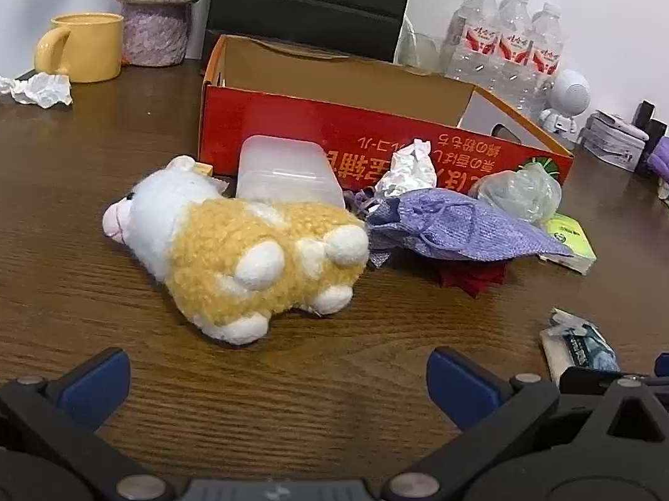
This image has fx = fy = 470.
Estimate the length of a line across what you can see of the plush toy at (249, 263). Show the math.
Actual span ≈ 14.2 cm
Endpoints: (104, 215), (351, 298)
Span in the image = √((351 − 104)² + (298 − 215)²) = 261 px
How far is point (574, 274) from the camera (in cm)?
33.5
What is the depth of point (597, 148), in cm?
71.4
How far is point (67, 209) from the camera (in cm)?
29.1
